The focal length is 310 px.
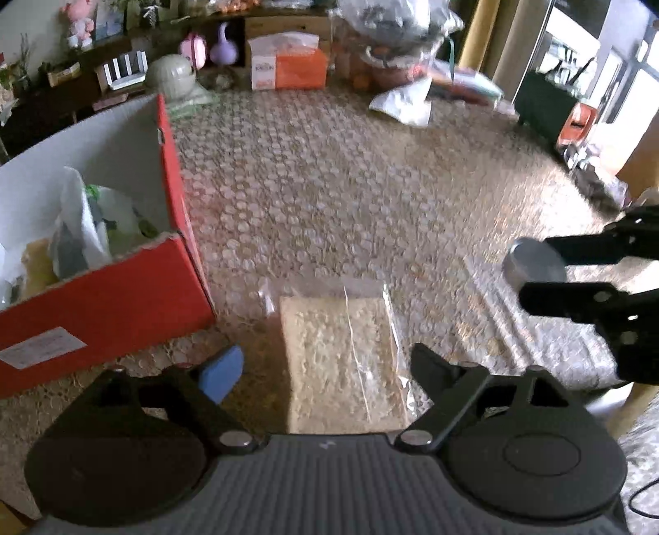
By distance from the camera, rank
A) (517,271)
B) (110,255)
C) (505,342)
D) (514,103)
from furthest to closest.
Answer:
(514,103)
(505,342)
(110,255)
(517,271)

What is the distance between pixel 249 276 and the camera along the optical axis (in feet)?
0.840

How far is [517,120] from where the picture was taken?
0.559 m

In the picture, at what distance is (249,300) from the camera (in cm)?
24.3

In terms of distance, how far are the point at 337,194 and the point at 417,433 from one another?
0.289 metres

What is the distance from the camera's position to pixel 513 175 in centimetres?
40.7

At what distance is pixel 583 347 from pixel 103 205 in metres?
0.485

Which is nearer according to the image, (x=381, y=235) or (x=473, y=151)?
(x=381, y=235)

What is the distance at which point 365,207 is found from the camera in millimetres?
317

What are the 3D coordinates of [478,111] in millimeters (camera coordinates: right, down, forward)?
(326, -348, 538)

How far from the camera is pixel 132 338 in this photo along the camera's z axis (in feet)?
0.607

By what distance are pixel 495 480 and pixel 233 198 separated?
0.318m

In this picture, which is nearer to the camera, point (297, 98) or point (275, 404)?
point (275, 404)

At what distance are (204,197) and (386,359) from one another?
0.795 ft

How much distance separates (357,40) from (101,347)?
1.911 feet

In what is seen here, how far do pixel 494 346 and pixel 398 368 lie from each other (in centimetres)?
10.4

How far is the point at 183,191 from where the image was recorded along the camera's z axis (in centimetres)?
30.8

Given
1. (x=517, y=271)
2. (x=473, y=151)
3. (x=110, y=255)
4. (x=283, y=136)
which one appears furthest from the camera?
(x=473, y=151)

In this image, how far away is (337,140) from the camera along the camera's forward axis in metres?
0.388

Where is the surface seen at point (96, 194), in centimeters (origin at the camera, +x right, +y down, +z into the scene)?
(-18.6, -6.4, 19.2)

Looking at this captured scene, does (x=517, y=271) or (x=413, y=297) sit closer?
(x=517, y=271)

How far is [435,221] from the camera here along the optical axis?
318mm

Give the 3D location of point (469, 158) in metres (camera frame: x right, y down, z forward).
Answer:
(0.217, -0.175, 0.410)
